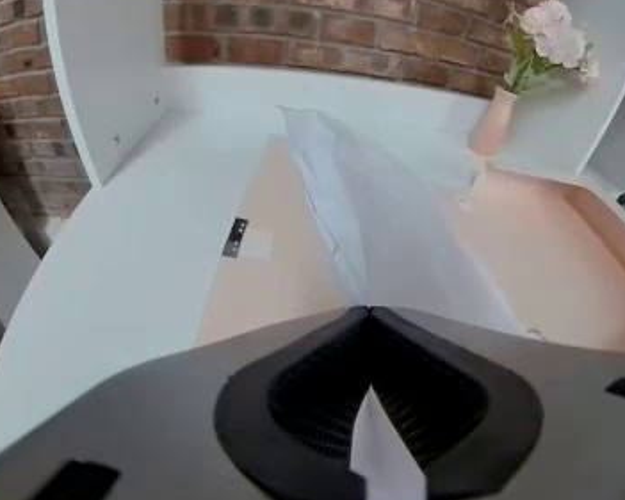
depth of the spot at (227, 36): 395 millimeters.
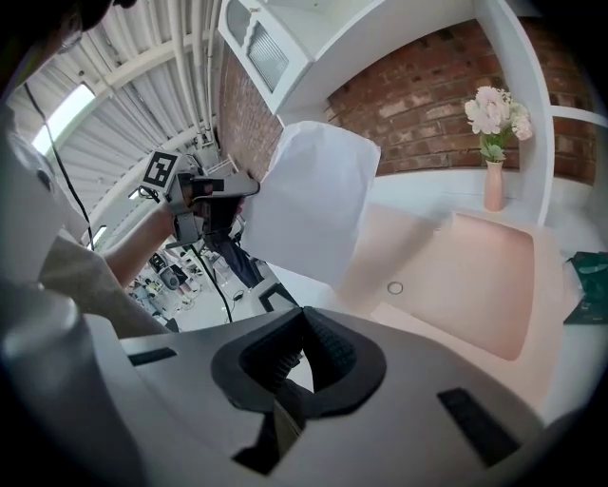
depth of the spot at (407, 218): 370 millimeters.
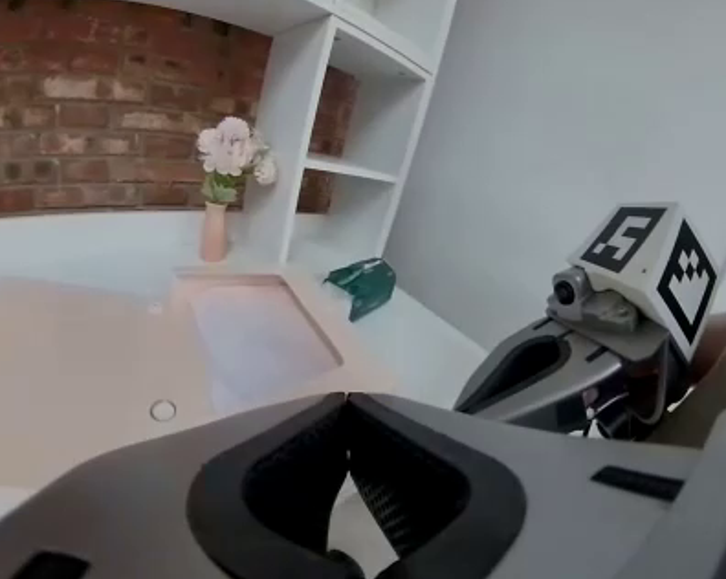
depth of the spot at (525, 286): 783 millimeters.
